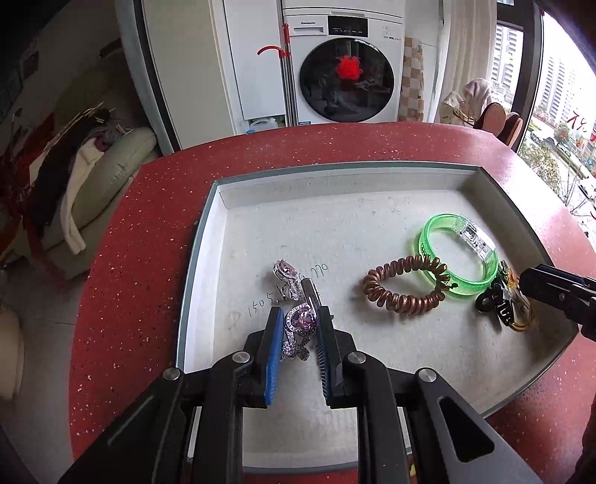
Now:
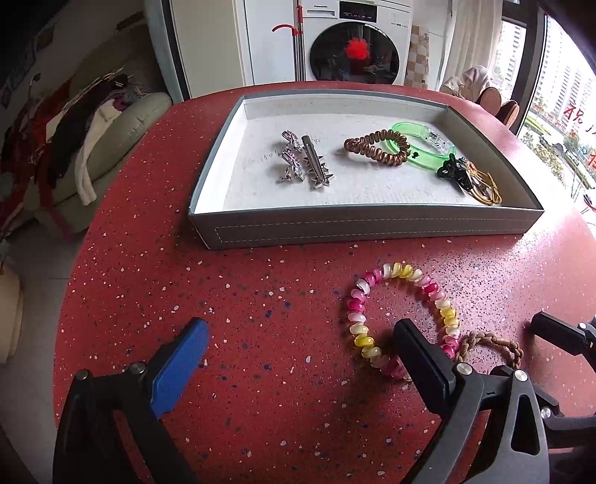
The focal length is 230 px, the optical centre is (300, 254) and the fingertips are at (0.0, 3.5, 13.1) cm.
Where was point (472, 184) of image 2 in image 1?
[513, 312]
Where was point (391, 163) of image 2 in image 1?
[425, 311]
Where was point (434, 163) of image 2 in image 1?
[474, 291]
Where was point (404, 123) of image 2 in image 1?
[435, 217]
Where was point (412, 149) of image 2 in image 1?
[451, 280]
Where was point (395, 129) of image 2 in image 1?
[425, 232]
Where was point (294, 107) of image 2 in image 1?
[286, 191]
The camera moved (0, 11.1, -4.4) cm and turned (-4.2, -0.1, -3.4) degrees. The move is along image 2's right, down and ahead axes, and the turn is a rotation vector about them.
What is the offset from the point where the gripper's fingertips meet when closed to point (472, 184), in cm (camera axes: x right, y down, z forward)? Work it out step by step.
In image 1: (513, 312)
Lens distortion: too large to triangulate
Estimated depth ~ 15.7 cm
Right of the camera ~ 15.4 cm
Down from the camera ~ -6.3 cm
From the fingertips = (right, down, depth) - fingertips = (15.4, -6.3, 15.7) - (0.0, 3.5, 13.1) = (15.4, -9.8, 2.6) cm
Between the fingers? no
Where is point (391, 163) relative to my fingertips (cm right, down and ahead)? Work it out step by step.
In image 1: (425, 311)
Lens distortion: too large to triangulate
Estimated depth ~ 18.0 cm
Right of the camera ~ 8.0 cm
Down from the camera ~ -8.0 cm
From the fingertips = (right, down, depth) - fingertips = (8.0, -8.0, 18.0) - (0.0, 3.5, 13.1) = (8.0, -11.5, 4.9) cm
Between the fingers? no
